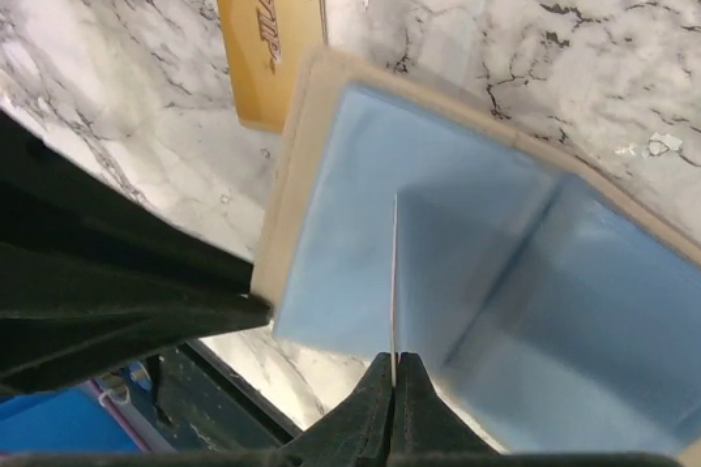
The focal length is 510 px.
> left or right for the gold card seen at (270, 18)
left
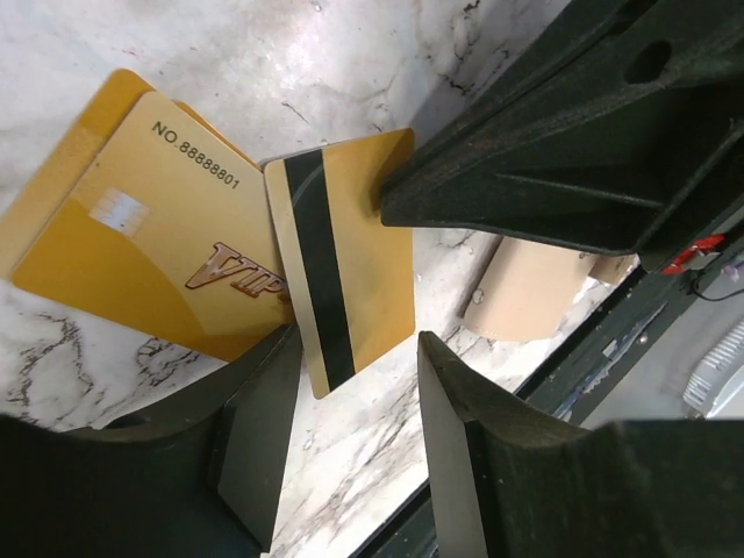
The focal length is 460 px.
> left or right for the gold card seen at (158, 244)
left
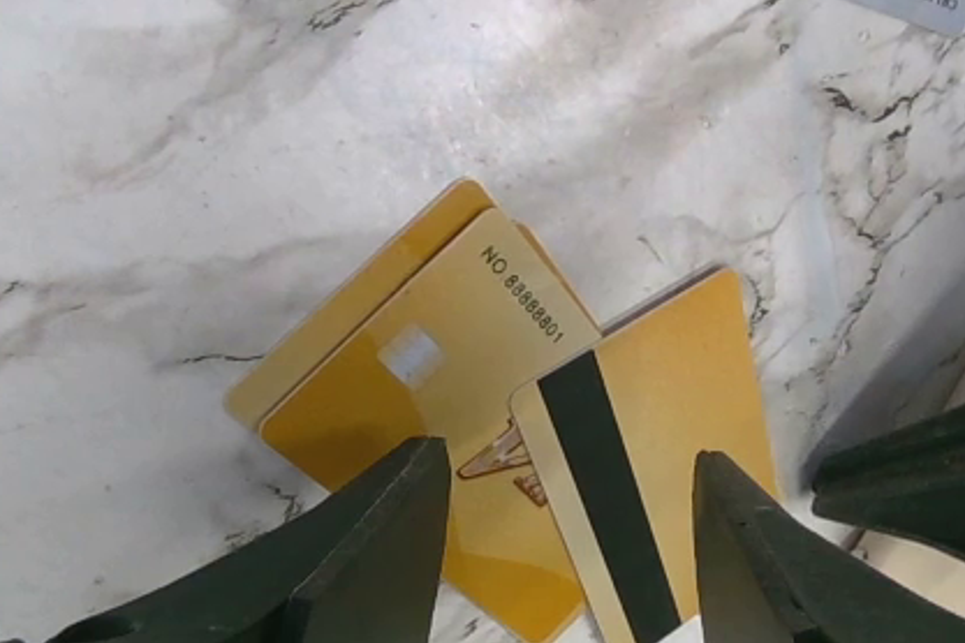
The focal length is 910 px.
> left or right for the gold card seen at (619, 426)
right
